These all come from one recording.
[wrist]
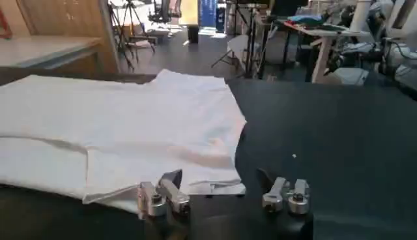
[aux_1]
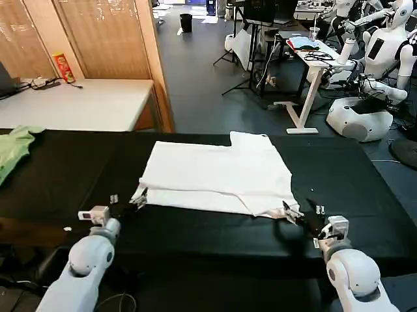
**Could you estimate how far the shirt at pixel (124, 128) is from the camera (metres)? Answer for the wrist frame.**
0.382 metres

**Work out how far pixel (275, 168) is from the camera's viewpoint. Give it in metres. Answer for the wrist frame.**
0.301 metres

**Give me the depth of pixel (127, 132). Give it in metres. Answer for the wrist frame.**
0.369 metres

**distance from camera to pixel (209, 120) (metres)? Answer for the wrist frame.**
0.405 metres

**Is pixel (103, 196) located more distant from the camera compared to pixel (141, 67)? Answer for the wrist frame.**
no

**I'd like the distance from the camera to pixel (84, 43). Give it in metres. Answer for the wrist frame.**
1.092 metres

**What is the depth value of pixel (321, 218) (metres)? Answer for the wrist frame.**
0.235 metres

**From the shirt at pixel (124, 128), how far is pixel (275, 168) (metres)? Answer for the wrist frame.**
0.266 metres

